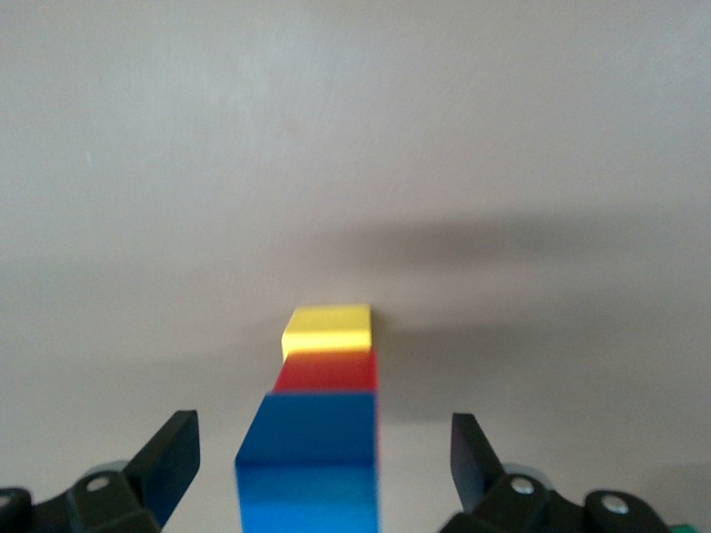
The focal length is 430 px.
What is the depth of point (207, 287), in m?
0.29
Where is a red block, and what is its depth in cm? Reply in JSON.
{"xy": [328, 372], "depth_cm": 21.4}
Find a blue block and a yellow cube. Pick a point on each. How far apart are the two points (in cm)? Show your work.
Blue block: at (312, 460), depth: about 14.5 cm
Yellow cube: at (328, 327), depth: about 25.0 cm
Difference across the image: about 3.1 cm
Depth difference = 25.0 - 14.5 = 10.5 cm
Straight-line distance = sqrt(difference across the image^2 + depth difference^2) = sqrt(3.1^2 + 10.5^2) = 10.9 cm
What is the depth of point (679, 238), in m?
0.27
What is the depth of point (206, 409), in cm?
30.7
